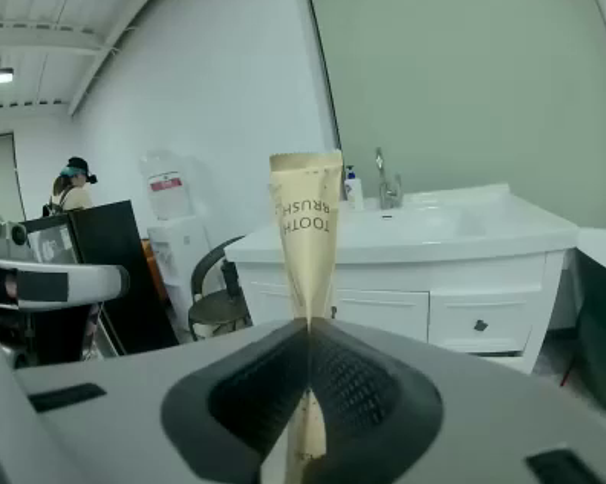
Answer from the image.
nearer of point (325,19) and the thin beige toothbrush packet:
The thin beige toothbrush packet
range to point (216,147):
1.280 m
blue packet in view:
False
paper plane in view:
False
